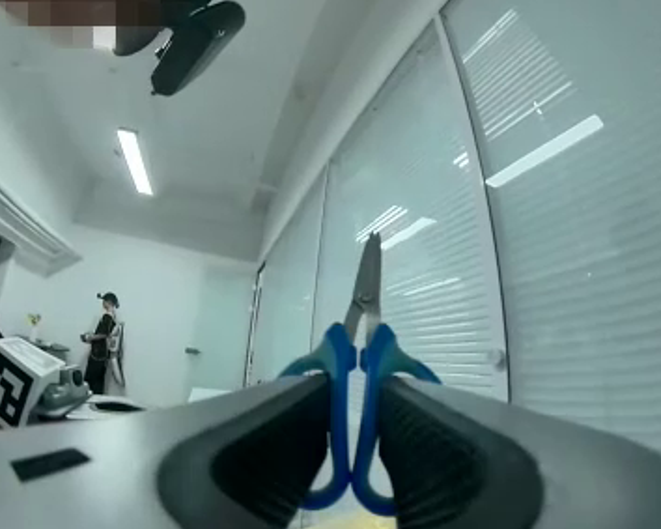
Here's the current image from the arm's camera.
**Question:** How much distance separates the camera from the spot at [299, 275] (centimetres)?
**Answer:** Relative to the camera, the spot at [299, 275] sits at a depth of 201 cm.

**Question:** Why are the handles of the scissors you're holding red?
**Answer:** The scissors' handles are actually blue, not red.

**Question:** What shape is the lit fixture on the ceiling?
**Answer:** It is a long, narrow rectangle.

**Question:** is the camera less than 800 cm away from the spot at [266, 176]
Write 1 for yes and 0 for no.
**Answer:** 1

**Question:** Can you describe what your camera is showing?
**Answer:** My gripper is holding a pair of scissors upright in a white room, with large glass panels and blinds on the right and a figure in dark clothing in the background on the left.

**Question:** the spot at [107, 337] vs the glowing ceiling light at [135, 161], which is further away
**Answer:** Of the spot at [107, 337] and the glowing ceiling light at [135, 161], the more distant from the viewpoint is the spot at [107, 337].

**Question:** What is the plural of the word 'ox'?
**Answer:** Oxen

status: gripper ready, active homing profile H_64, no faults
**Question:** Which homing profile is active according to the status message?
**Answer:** H_64

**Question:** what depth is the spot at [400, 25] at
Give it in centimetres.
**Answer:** From the lens, the spot at [400, 25] is about 113 cm away.

